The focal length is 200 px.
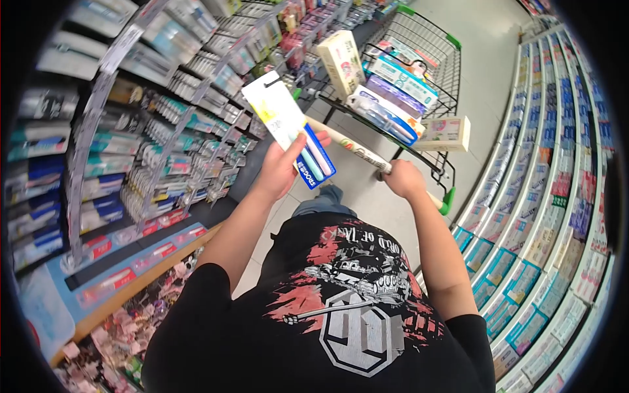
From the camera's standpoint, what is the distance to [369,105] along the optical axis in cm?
50.2

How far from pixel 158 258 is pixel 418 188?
2.566 ft

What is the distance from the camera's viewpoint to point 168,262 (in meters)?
0.65

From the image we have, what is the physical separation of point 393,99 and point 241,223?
0.54 m

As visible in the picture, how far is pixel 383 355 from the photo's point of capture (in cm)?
16.7

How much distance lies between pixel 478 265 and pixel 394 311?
1.16m

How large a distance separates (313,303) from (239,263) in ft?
0.65

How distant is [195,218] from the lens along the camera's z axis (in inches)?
33.57

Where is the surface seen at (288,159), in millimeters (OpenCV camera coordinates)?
(-42, -74, 332)

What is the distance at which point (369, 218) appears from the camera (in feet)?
4.45

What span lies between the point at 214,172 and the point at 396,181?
820 millimetres

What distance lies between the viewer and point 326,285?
244 mm

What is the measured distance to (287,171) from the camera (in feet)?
1.12

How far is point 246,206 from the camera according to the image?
0.34m

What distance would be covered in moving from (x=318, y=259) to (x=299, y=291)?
10.5cm

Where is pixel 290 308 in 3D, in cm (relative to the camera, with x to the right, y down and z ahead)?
(-2.4, 11.3, 19.7)

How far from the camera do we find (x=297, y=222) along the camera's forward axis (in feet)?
1.95

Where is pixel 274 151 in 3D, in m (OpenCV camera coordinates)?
(-0.068, -0.092, 0.342)
